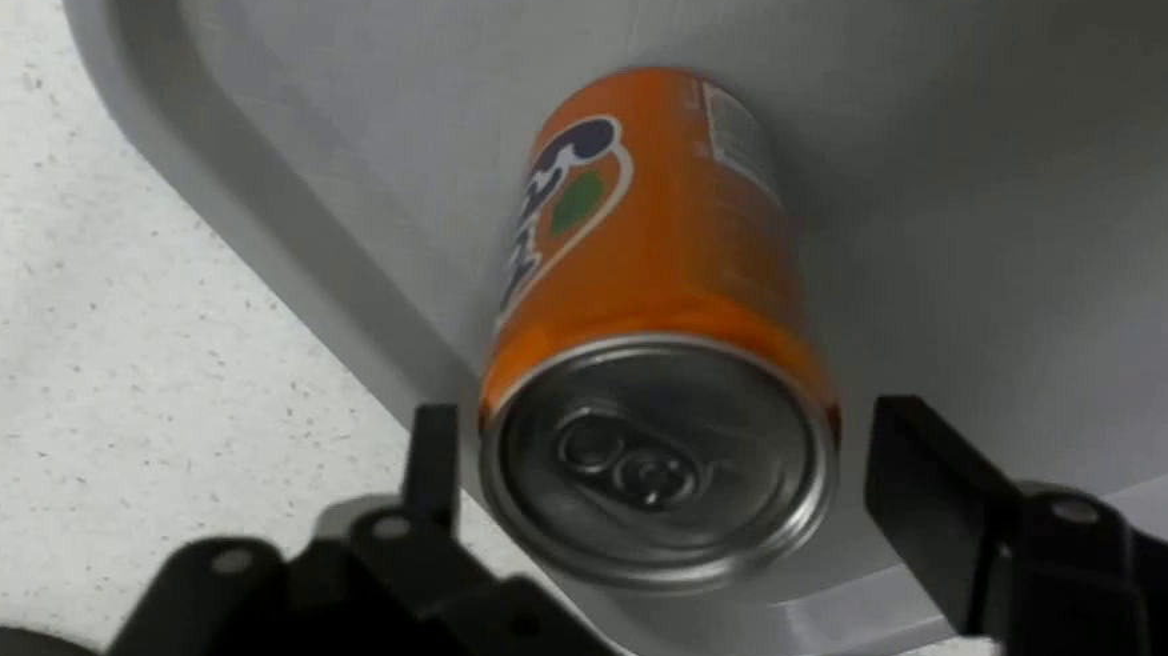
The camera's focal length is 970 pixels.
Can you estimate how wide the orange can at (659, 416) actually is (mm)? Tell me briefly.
That'd be about 47 millimeters.
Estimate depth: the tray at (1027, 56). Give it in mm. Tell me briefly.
Approximately 206 millimeters.
